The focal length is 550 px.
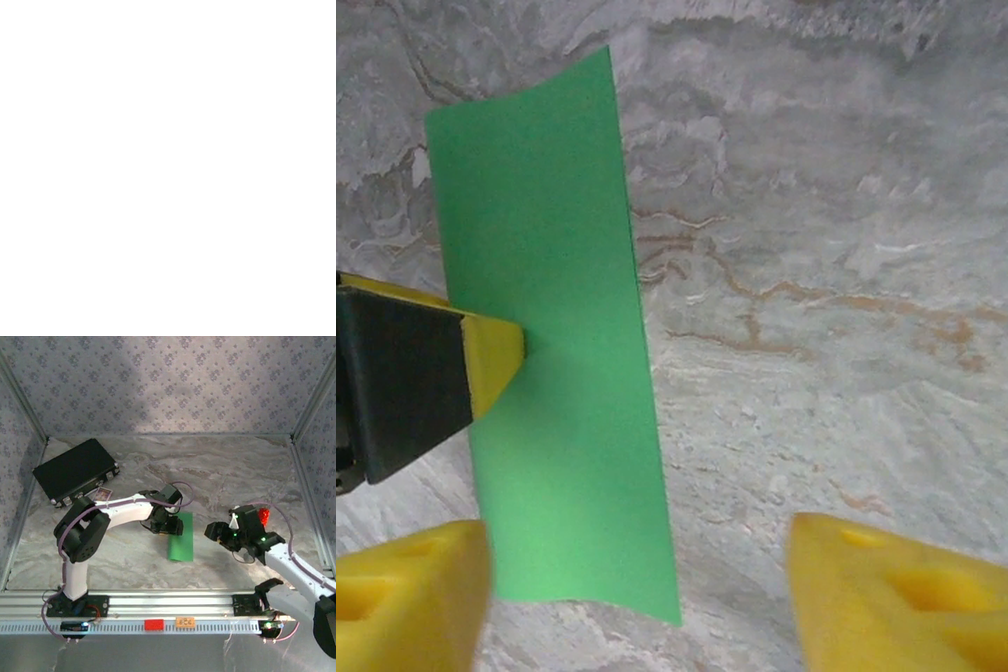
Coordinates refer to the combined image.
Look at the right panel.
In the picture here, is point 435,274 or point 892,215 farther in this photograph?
point 435,274

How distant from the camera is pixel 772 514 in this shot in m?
0.160

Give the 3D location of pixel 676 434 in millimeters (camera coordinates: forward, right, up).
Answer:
(178, 1, -32)

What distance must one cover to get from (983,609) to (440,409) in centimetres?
15.0

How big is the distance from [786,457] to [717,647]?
0.243ft

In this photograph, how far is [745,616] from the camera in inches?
6.71

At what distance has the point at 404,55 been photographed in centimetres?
25.4

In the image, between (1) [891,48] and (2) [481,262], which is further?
(2) [481,262]

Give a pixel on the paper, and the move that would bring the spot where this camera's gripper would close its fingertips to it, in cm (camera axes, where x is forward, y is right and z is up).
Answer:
(554, 351), offset (11.6, -4.0, 2.9)

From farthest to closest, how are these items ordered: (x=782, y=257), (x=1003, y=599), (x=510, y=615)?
1. (x=510, y=615)
2. (x=782, y=257)
3. (x=1003, y=599)

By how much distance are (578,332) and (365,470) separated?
0.274 ft

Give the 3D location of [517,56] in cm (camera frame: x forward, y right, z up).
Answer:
(20.4, -5.9, 10.7)

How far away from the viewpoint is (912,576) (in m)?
0.073

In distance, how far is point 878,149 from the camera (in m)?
0.130

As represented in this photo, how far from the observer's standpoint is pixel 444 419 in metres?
0.170

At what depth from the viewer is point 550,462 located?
0.217 m

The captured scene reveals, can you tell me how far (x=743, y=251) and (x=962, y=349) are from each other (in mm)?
60

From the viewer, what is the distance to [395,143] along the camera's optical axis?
270 millimetres
